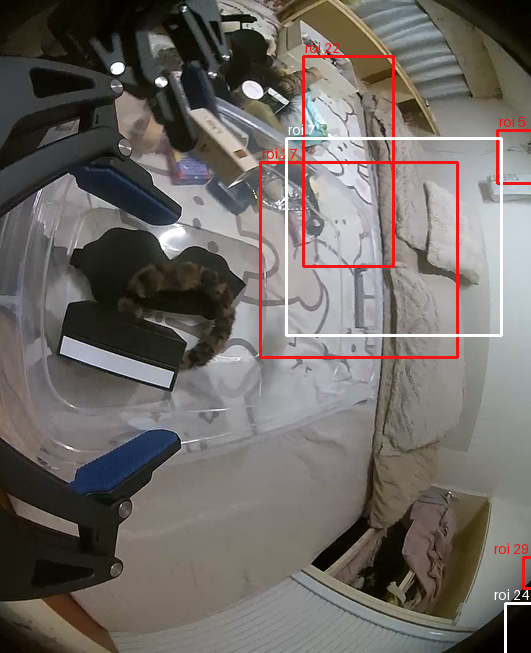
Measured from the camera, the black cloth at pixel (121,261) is 0.262 meters away.
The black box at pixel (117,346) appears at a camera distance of 0.192 meters.
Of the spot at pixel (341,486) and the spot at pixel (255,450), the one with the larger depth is the spot at pixel (341,486).
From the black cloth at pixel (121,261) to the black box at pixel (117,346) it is 0.124 meters.
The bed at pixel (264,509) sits 0.443 meters from the camera.
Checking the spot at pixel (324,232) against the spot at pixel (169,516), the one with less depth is the spot at pixel (169,516).
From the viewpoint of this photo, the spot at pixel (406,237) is 0.762 meters away.
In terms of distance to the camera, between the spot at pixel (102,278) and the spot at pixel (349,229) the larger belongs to the spot at pixel (349,229).
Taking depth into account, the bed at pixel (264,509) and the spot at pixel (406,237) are 0.972 meters apart.
